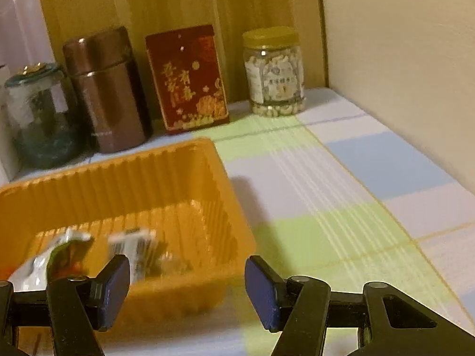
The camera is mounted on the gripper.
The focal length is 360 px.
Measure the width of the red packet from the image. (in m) roughly 0.102 m
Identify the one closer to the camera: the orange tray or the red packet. the orange tray
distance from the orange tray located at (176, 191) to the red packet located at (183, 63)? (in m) roughly 0.224 m
